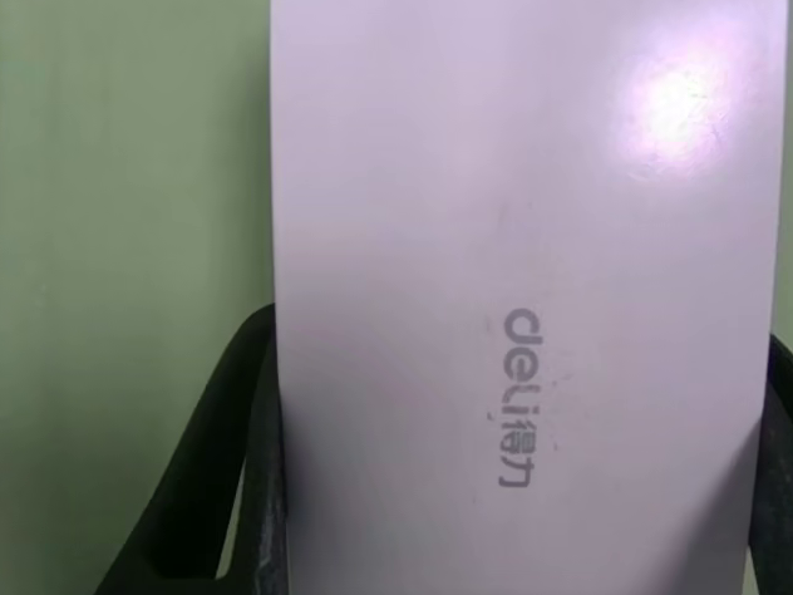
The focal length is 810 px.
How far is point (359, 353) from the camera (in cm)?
11.3
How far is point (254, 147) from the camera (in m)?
0.142
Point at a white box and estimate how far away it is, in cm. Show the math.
Position in the image: (522, 215)
Edges: (276, 343), (767, 343)
Size in the image = 767 - 276 = 491 px
True size ~ 6.7 cm
Distance = focal length * true size / size in the image = 810 * 6.7 / 491 = 11.1 cm
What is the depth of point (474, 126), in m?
0.107
